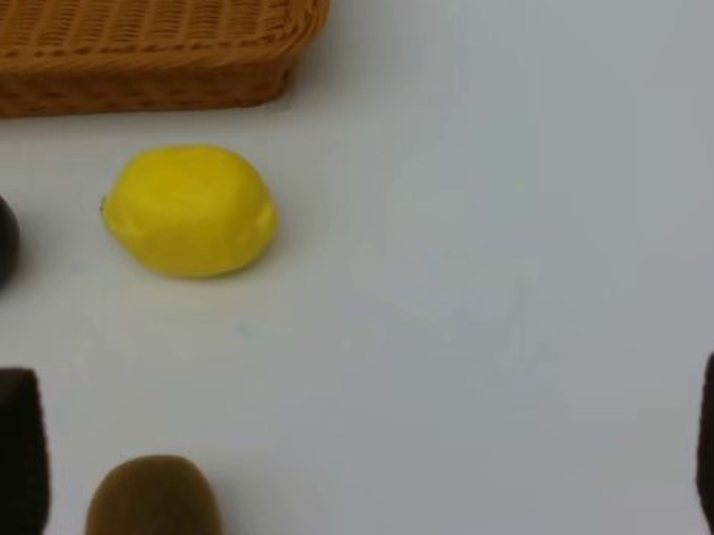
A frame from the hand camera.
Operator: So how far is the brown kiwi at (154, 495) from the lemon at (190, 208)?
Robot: About 13.7 cm
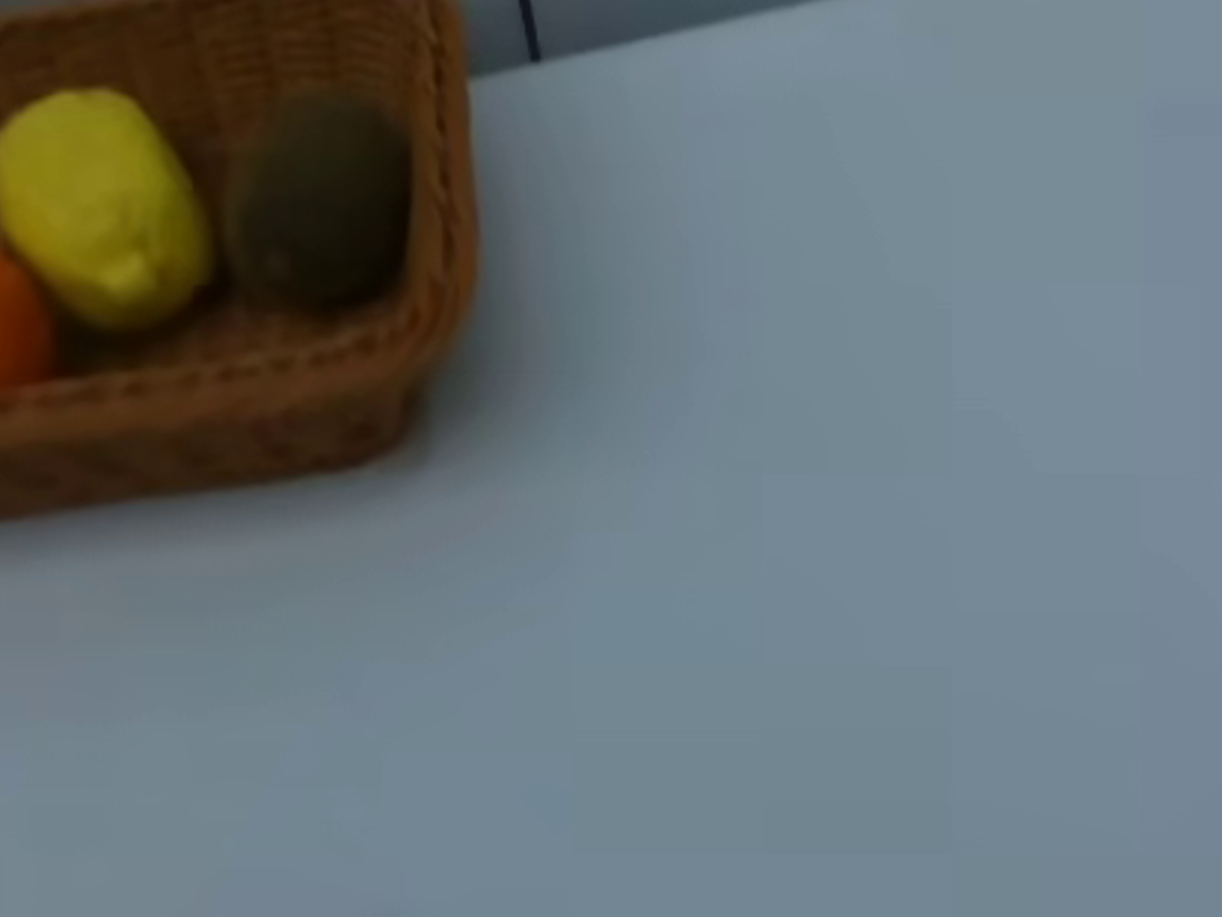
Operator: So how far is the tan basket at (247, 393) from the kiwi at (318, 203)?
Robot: About 9.1 cm
